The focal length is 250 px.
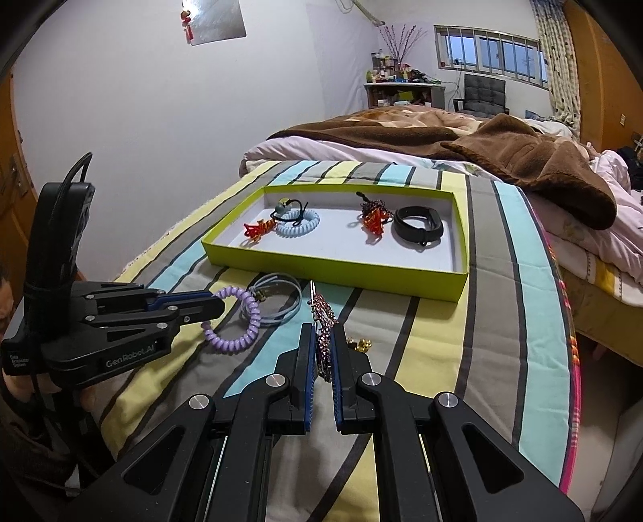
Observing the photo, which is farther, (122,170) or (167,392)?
(122,170)

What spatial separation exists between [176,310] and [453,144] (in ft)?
2.414

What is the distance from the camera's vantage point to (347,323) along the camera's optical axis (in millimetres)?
195

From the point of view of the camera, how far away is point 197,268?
286 millimetres

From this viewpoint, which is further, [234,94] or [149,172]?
[234,94]

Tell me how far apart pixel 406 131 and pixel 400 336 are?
2.494ft

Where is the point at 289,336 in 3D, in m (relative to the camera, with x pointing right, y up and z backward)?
(-0.025, -0.054, -0.195)

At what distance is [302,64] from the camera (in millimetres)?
1402

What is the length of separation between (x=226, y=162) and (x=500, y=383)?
5.203ft

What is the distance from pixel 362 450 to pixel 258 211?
1.106 feet

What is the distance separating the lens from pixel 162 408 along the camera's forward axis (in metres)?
0.149

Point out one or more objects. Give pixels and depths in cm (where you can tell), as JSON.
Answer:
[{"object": "beaded pink hairpin", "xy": [324, 321], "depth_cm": 13.6}, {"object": "small black-and-gold ornament", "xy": [360, 343]}, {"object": "purple coil band", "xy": [241, 325]}, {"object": "grey-blue cord bracelet", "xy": [281, 297]}, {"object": "lime-green tray", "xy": [334, 269], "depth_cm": 21.4}]

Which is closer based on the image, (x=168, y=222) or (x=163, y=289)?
(x=163, y=289)

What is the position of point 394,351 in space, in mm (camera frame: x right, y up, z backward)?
(55, -60, -170)

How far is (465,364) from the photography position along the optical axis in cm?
14.7

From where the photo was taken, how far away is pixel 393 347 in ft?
0.564

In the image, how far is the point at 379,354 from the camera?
17.0 centimetres

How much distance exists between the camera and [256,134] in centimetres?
141.8
